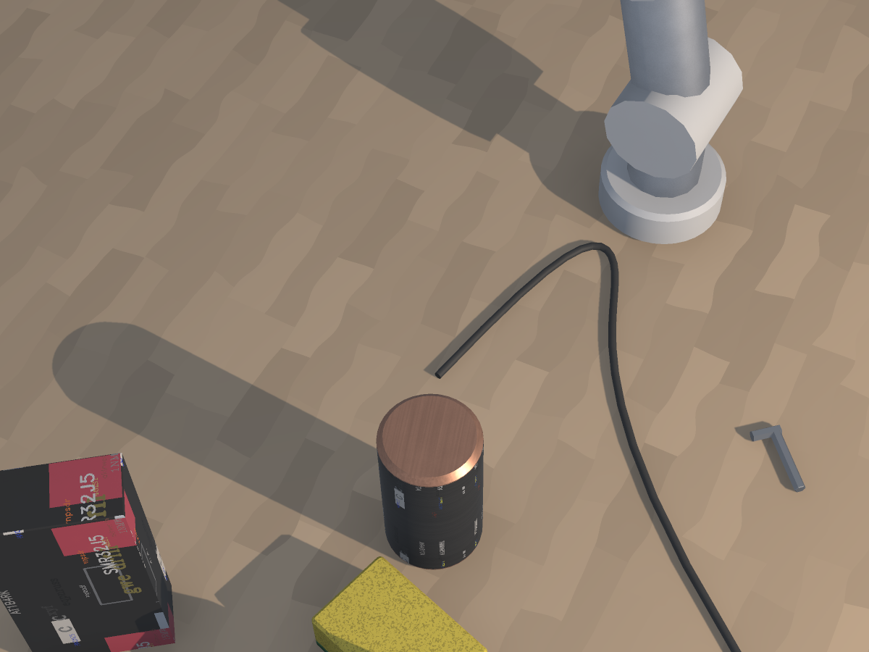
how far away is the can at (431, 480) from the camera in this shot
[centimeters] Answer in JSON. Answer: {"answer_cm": 92.1}
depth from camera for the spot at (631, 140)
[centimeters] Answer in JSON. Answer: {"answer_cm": 110.1}
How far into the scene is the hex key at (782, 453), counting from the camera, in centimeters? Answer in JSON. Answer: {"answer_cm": 105.7}
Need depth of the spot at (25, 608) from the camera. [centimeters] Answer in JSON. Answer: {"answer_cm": 92.0}
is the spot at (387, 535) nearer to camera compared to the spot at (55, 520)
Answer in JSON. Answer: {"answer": false}
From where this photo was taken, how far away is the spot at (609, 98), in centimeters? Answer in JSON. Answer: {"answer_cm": 125.8}
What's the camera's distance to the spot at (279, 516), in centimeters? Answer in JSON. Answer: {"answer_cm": 104.4}
